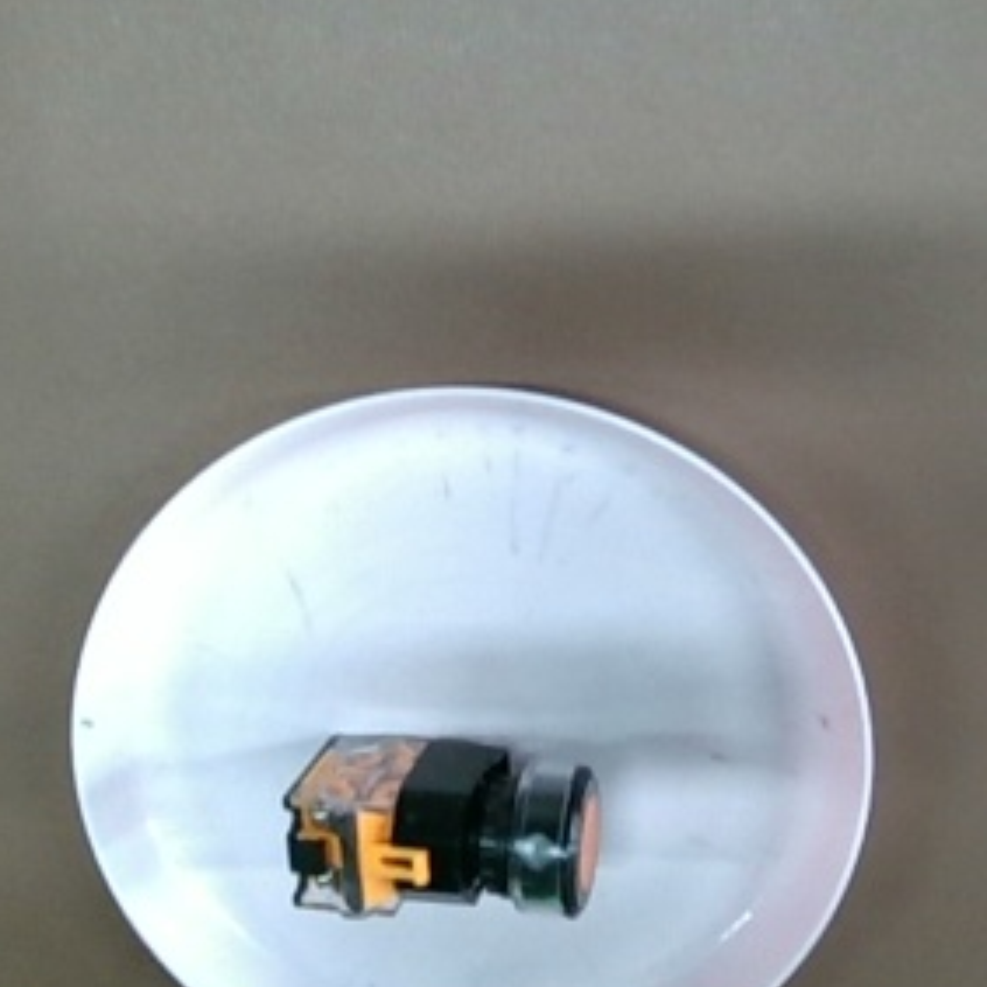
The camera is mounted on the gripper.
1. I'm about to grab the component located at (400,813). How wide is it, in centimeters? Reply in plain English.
A gripper closing on the component located at (400,813) needs an opening of about 3.7 cm.
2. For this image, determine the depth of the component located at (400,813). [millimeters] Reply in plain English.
The component located at (400,813) sits 300 mm from the camera.
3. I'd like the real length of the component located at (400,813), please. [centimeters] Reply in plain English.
Taking its longest dimension, the component located at (400,813) measures about 6.9 cm.
